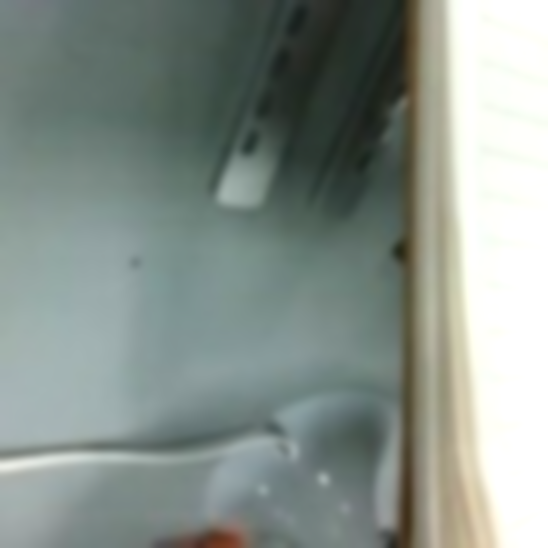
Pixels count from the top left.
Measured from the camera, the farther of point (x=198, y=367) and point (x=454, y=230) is point (x=198, y=367).
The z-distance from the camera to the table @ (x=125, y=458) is 33.9 centimetres.
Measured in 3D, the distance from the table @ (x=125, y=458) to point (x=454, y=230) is 26.6 centimetres.
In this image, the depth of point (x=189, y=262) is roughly 28.6 centimetres.
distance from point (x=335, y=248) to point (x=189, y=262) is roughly 7.1 centimetres
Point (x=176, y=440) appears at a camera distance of 35.3 centimetres.
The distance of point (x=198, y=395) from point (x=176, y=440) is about 3.2 centimetres.
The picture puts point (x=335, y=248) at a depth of 31.8 centimetres.
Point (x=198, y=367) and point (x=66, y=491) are 9.1 centimetres apart.
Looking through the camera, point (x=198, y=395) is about 33.9 centimetres away.
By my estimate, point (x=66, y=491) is 34.1 centimetres from the camera.
